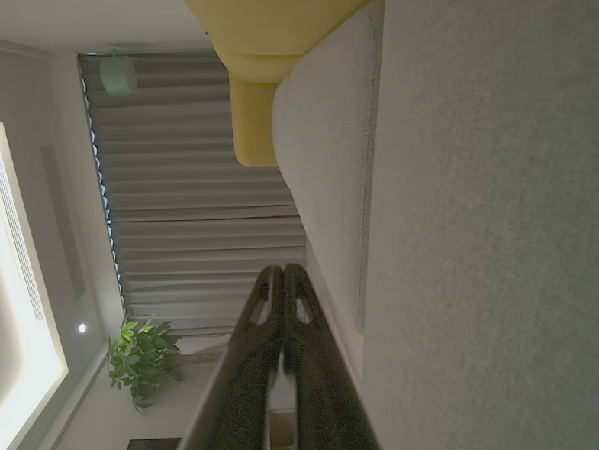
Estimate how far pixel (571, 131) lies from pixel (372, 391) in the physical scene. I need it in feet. 1.1 ft
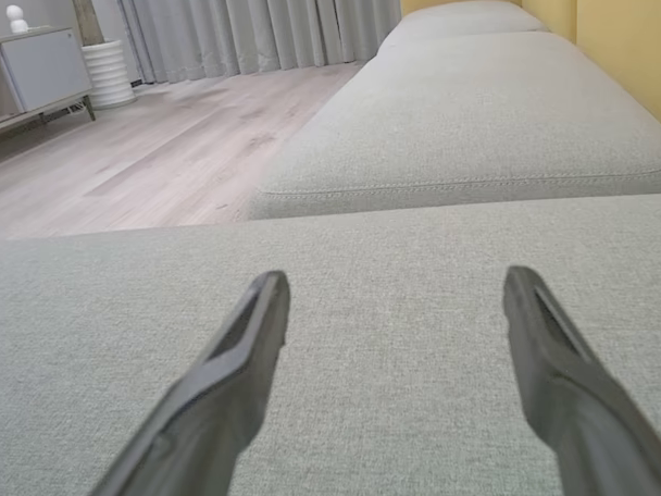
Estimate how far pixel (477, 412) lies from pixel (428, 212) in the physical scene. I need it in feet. 0.8 ft
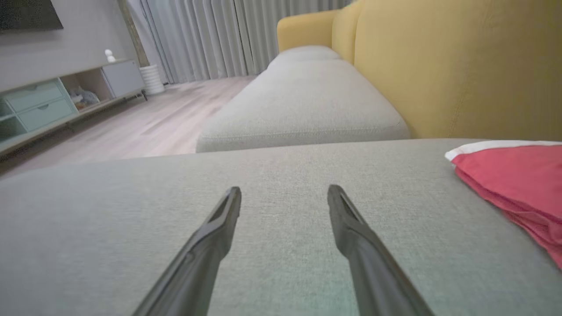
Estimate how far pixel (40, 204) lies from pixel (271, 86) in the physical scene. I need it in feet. 2.3 ft
